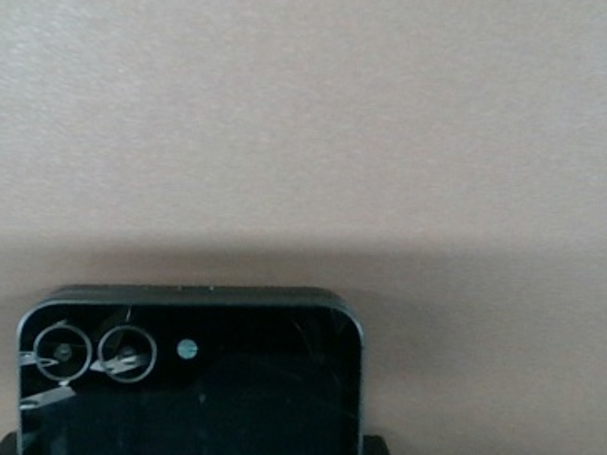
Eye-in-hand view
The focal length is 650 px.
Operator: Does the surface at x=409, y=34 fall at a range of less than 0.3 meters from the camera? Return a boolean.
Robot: True
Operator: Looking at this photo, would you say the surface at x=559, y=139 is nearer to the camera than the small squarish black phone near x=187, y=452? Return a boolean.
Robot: False
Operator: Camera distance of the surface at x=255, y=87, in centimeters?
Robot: The depth is 14.5 centimeters.
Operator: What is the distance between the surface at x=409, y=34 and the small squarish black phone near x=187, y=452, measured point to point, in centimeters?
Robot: Best guess: 10.4 centimeters.
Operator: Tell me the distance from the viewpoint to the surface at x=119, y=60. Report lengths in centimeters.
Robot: Approximately 13.9 centimeters.
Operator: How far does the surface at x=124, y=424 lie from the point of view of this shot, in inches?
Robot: 5.1 inches, roughly.
